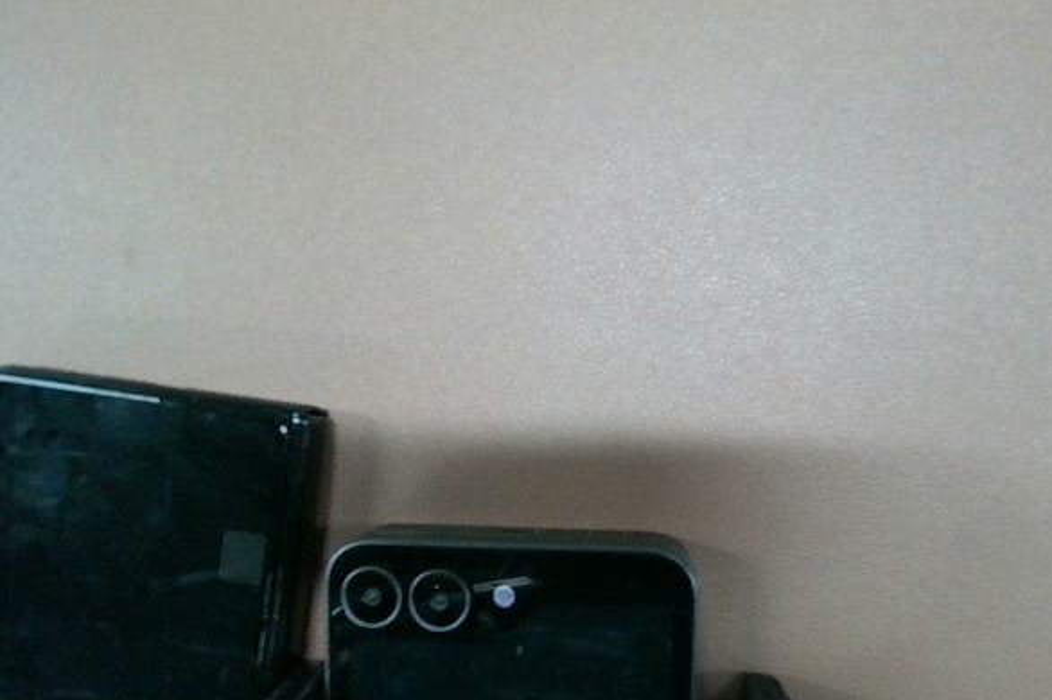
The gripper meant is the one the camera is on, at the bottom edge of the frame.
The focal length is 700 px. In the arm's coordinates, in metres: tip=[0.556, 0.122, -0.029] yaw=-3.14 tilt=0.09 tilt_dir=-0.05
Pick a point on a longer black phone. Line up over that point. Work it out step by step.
Longer black phone: at (146, 580)
Where the gripper would land: (536, 687)
Offset right in the image ≈ -0.074 m
Offset up in the image ≈ 0.034 m
Image right, in the arm's axes = (cos(yaw), sin(yaw)) = (cos(-3.14), sin(-3.14)) = (-1.000, -0.002)
Image up, in the arm's axes = (-sin(yaw), cos(yaw)) = (0.002, -1.000)
Move = offset right × image right + offset up × image up = -0.074 × (-1.000, -0.002) + 0.034 × (0.002, -1.000) = (0.074, -0.034) m
New position = tip + move = (0.556, 0.122) + (0.074, -0.034) = (0.630, 0.088) m
Distance to move = √(0.074² + (-0.034)²) = 0.081 m
Lined up before the move (within 0.02 m)? 0.081 ≥ 0.02, so no
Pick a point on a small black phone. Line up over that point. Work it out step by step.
Small black phone: at (512, 695)
Where the gripper would land: (536, 687)
Offset right in the image ≈ 0.001 m
Offset up in the image ≈ 0.016 m
Image right, in the arm's axes = (cos(yaw), sin(yaw)) = (cos(-3.14), sin(-3.14)) = (-1.000, -0.002)
Image up, in the arm's axes = (-sin(yaw), cos(yaw)) = (0.002, -1.000)
Move = offset right × image right + offset up × image up = 0.001 × (-1.000, -0.002) + 0.016 × (0.002, -1.000) = (-0.001, -0.016) m
New position = tip + move = (0.556, 0.122) + (-0.001, -0.016) = (0.555, 0.106) m
Distance to move = √((-0.001)² + (-0.016)²) = 0.016 m
Lined up before the move (within 0.02 m)? 0.016 < 0.02, so yes
